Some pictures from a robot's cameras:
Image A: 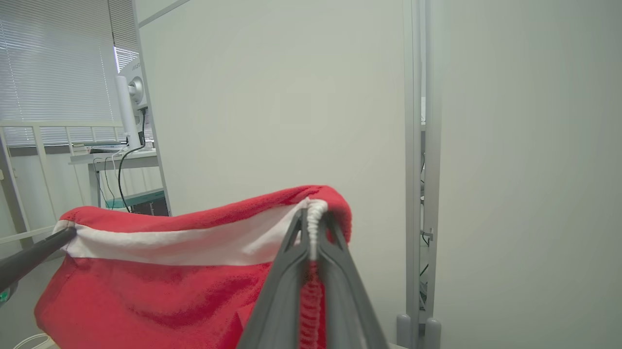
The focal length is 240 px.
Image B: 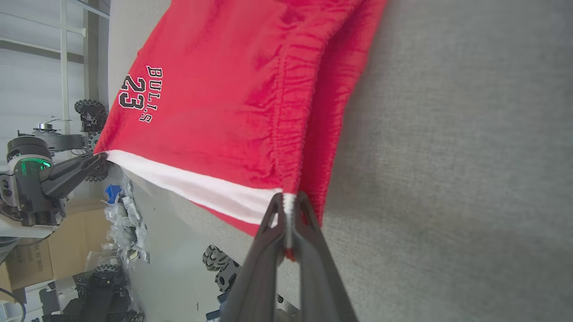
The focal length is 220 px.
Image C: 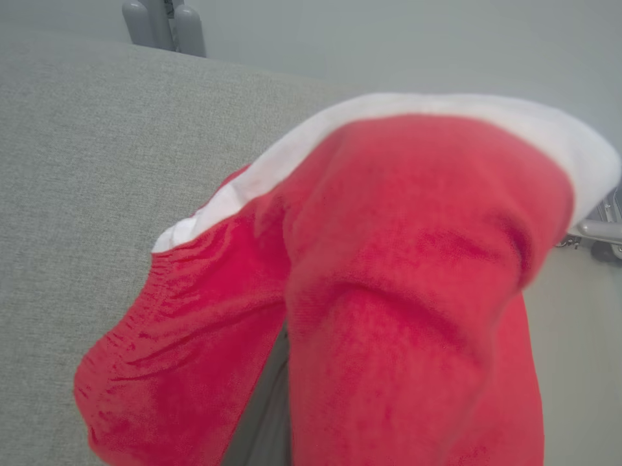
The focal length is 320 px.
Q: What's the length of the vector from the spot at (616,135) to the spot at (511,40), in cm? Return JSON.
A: {"estimate_cm": 30.8}
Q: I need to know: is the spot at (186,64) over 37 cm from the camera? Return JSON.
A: {"estimate": false}
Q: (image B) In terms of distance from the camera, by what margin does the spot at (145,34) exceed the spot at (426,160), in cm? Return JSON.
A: {"estimate_cm": 21.6}
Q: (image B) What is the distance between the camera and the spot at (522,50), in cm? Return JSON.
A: {"estimate_cm": 7.4}
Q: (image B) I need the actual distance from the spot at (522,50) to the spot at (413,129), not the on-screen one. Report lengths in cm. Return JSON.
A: {"estimate_cm": 4.5}
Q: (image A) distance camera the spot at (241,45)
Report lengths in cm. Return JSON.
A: {"estimate_cm": 64.9}
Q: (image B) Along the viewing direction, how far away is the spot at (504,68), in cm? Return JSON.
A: {"estimate_cm": 7.8}
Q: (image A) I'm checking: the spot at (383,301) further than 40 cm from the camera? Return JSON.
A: {"estimate": true}
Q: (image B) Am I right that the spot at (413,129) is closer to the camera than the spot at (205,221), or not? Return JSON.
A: {"estimate": true}
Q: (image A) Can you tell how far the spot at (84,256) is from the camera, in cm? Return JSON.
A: {"estimate_cm": 21.6}
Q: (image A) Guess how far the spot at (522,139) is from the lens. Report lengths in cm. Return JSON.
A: {"estimate_cm": 46.3}
